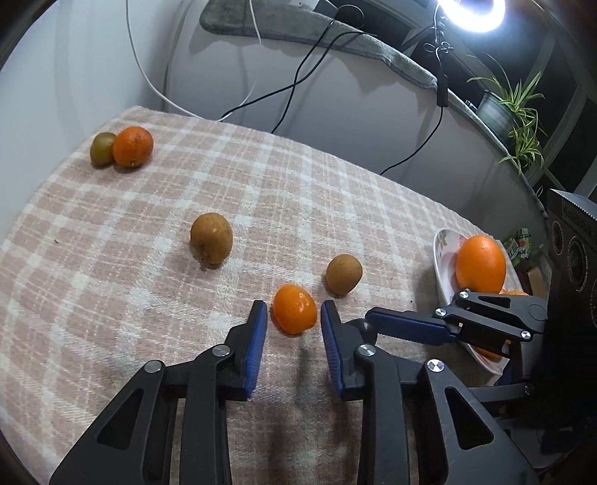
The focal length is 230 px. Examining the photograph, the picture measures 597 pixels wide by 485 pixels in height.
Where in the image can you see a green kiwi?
(102, 148)

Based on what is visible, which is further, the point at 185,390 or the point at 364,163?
the point at 364,163

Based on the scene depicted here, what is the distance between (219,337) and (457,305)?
15.0 cm

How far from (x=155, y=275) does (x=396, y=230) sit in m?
0.23

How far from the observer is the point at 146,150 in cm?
15.2

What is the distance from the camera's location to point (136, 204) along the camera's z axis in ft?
0.46

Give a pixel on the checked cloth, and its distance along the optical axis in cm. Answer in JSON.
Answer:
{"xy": [261, 194], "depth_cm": 19.0}

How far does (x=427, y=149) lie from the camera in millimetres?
411

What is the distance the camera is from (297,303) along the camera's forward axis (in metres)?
0.12

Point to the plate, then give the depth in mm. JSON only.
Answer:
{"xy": [440, 243], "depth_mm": 204}

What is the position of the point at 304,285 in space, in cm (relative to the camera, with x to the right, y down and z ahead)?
(0.7, 2.5, 15.1)

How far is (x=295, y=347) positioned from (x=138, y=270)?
0.10 metres

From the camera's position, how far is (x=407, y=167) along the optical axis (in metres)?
0.46

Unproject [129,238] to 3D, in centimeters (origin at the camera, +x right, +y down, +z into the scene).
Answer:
(-10.8, -0.7, 12.2)

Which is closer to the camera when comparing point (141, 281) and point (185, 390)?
point (185, 390)

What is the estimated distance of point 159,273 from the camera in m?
0.12

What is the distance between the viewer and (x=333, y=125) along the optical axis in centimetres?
39.0

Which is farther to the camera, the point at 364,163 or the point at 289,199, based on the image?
the point at 364,163

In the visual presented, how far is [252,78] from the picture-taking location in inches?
12.34

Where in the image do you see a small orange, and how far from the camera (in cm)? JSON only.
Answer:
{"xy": [295, 308], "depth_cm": 12.1}

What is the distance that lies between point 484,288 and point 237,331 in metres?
0.23
